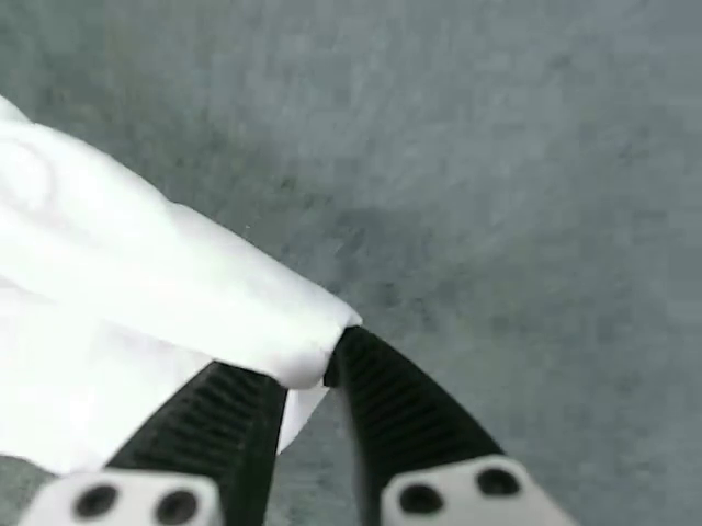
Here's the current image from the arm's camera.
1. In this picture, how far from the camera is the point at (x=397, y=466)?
Looking through the camera, the point at (x=397, y=466) is about 0.083 m away.
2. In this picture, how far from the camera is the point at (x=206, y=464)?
Looking through the camera, the point at (x=206, y=464) is about 0.083 m away.
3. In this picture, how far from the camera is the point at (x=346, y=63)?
Looking through the camera, the point at (x=346, y=63) is about 0.224 m away.
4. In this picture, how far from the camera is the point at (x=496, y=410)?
Looking through the camera, the point at (x=496, y=410) is about 0.239 m away.
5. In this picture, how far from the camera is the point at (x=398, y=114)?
Looking through the camera, the point at (x=398, y=114) is about 0.224 m away.
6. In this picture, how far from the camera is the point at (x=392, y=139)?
Looking through the camera, the point at (x=392, y=139) is about 0.224 m away.
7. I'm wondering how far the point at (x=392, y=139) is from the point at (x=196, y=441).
Going straight from the point at (x=196, y=441) to the point at (x=392, y=139) covers 0.167 m.
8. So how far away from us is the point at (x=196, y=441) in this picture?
The point at (x=196, y=441) is at a depth of 0.088 m.
